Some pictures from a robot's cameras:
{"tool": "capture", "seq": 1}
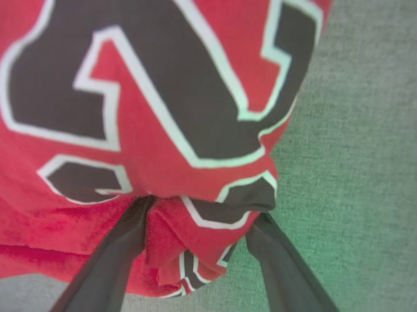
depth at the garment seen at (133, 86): 45 mm
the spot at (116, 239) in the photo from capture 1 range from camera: 72 mm
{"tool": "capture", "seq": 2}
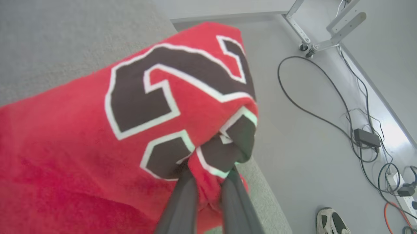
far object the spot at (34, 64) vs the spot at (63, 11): The spot at (63, 11)
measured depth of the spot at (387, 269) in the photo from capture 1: 88 mm
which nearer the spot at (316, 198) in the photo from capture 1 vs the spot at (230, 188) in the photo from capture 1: The spot at (230, 188) in the photo from capture 1
